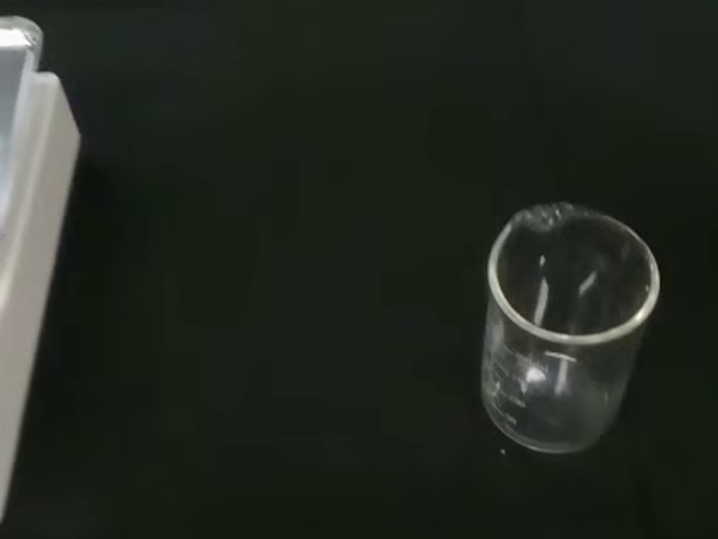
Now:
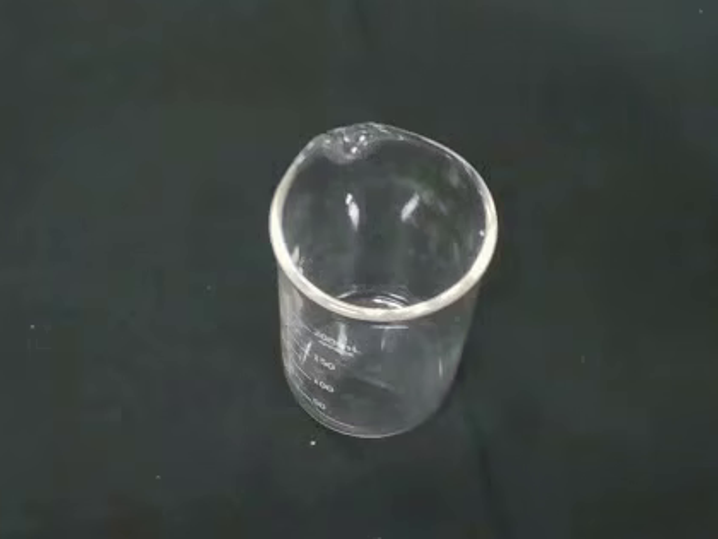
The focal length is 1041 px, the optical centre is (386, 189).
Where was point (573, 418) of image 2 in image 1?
[716, 453]
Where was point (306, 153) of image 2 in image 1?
[513, 223]
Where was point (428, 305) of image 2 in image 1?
[603, 336]
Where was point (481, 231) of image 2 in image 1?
[646, 287]
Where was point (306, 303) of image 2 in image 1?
[511, 332]
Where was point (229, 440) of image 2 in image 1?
[439, 444]
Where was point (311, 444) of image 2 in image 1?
[502, 452]
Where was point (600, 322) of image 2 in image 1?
out of view
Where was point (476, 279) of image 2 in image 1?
[641, 321]
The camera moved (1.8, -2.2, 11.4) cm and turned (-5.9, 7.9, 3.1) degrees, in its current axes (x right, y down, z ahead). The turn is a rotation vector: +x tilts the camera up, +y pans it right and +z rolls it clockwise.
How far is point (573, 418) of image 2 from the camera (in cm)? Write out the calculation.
Match in image 1: (716, 453)
Lens distortion: small
Without the rotation = (716, 453) rotated by (5.9, -7.9, -3.1) degrees = (569, 321)
Shift in y = 321 − 418 = -97 px
Pixels from centre = 321 − 189 = 132 px
Depth = (focal length × move down − pixels from centre × move ahead) / shift = (1041 × (-2.2) − 132 × 11.4) / (-97) = (-2290.2 − 1504.8) / (-97) = -3795 / (-97) = 39.1 cm
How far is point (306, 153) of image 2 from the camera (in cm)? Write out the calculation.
Match in image 1: (513, 223)
Lens distortion: small
Without the rotation = (513, 223) rotated by (5.9, -7.9, -3.1) degrees = (368, 113)
Shift in x = 368 − 306 = 62 px
Pixels from centre = 368 − 386 = -18 px
Depth = (focal length × move right − pixels from centre × move ahead) / shift = (1041 × 1.8 − (-18) × 11.4) / 62 = (1873.8 − (-205.2)) / 62 = 2079 / 62 = 33.5 cm
